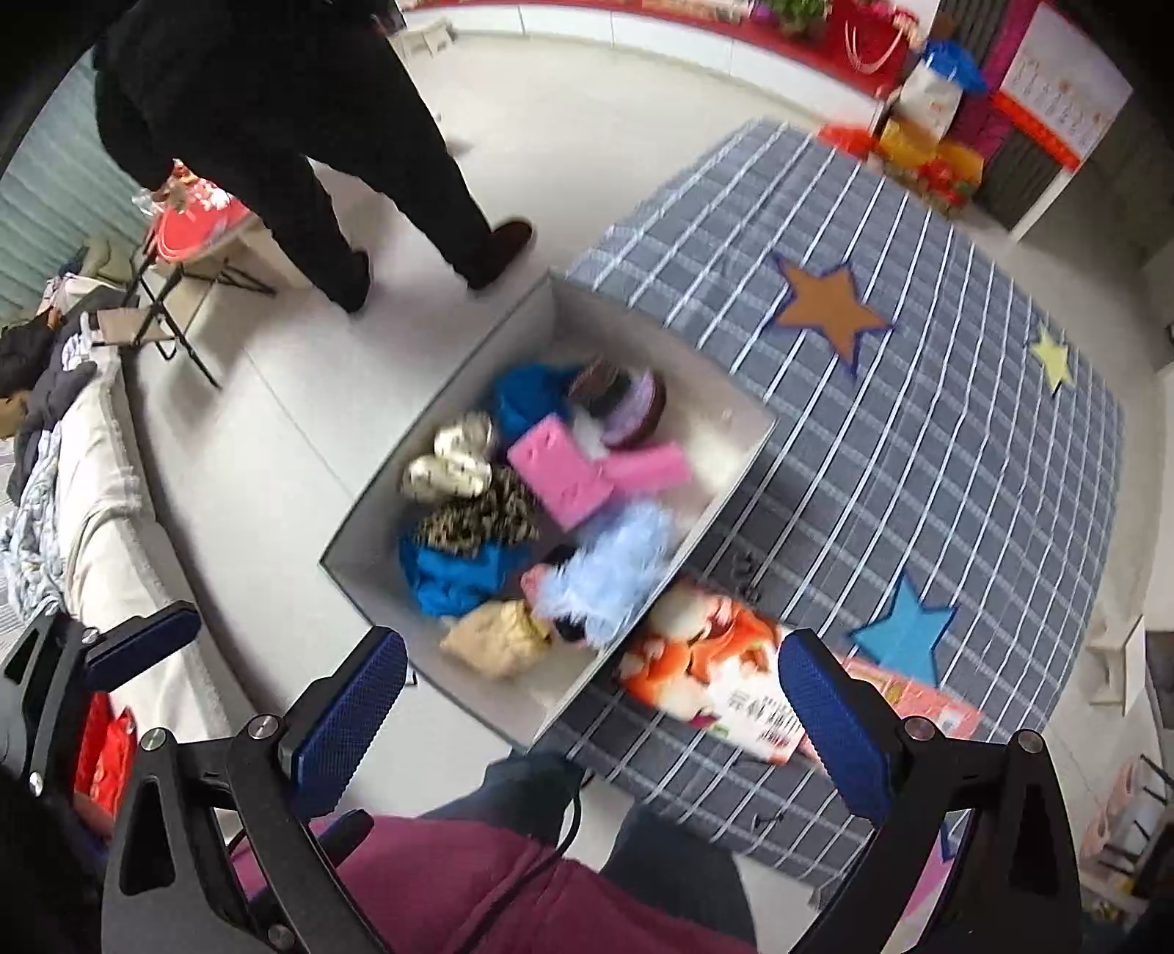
Relative to the camera, what is the 3D location of the beige pouch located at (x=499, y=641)? Give three values in mm along the axes x right, y down, z forward. (-66, 102, 311)
